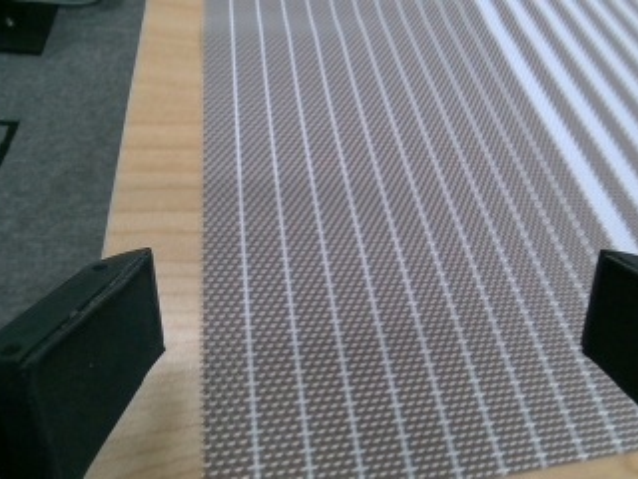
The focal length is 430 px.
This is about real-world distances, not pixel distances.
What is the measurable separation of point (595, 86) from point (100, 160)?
0.917 m

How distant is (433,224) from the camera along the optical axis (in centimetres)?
15.4

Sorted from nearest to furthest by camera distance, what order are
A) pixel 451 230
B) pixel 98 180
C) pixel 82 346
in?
1. pixel 82 346
2. pixel 451 230
3. pixel 98 180

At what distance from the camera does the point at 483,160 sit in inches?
6.93

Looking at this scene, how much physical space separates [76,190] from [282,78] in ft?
2.702

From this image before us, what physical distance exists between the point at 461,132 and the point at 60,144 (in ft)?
3.159

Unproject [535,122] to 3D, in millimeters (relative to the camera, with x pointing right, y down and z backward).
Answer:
(100, -54, -195)

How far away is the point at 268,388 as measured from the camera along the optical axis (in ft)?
0.378

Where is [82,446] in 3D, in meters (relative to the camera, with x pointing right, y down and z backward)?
(-0.035, 0.031, -0.065)

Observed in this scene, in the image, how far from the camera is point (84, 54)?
42.11 inches

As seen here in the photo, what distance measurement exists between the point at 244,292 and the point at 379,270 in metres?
0.044

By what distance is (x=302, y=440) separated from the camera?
0.359 ft

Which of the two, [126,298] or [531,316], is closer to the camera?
[126,298]

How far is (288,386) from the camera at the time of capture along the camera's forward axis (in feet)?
0.381

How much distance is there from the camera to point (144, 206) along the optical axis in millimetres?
140

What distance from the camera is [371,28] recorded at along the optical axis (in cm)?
21.4

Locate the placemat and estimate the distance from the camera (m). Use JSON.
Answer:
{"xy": [389, 200], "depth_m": 0.156}

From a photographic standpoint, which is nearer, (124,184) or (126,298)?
(126,298)
